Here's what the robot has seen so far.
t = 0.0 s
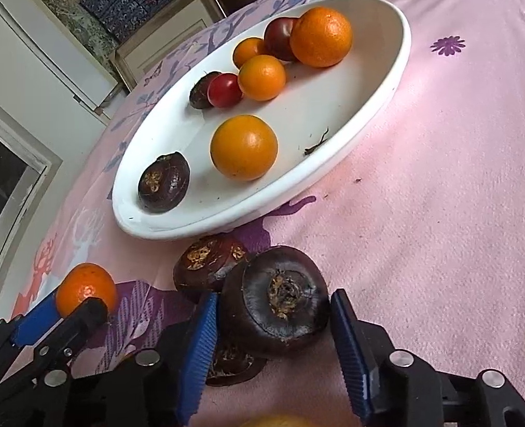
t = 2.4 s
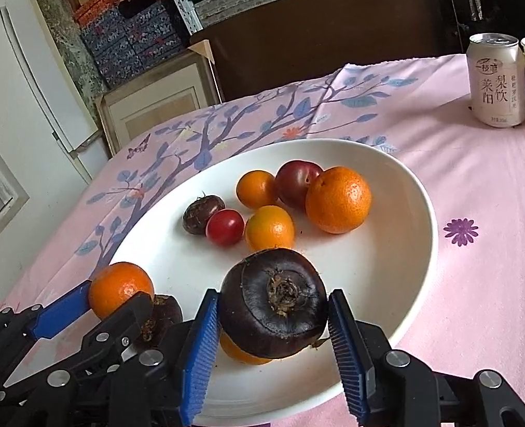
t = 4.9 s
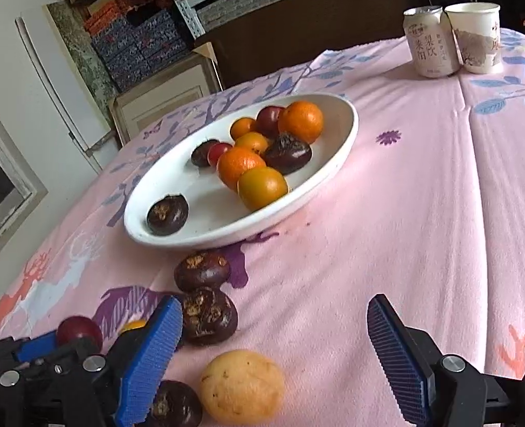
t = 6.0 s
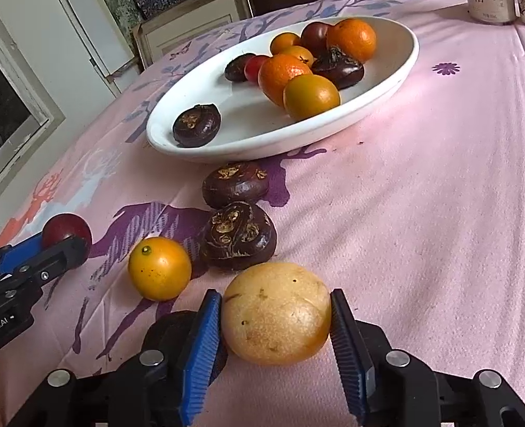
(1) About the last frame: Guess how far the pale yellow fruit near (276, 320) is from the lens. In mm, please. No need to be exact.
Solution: 100
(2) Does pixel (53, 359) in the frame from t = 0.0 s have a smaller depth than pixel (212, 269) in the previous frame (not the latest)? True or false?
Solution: True.
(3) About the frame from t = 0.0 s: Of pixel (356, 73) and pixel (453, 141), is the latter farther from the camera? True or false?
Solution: False.
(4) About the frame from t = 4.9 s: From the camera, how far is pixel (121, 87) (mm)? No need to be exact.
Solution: 1503
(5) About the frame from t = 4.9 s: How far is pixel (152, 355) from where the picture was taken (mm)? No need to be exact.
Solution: 88
